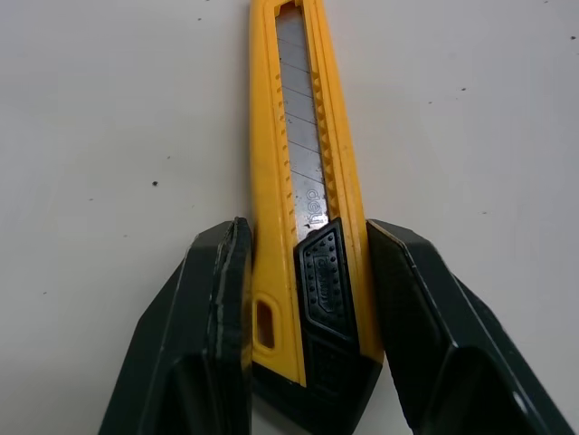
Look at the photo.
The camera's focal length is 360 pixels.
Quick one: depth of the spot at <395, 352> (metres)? I'd say 0.073 metres.
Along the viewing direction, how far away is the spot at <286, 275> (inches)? I'd estimate 3.4 inches.
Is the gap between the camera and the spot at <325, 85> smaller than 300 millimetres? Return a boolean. true
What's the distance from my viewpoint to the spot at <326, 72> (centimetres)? 11.6 centimetres.
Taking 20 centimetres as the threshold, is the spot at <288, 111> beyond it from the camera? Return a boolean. false
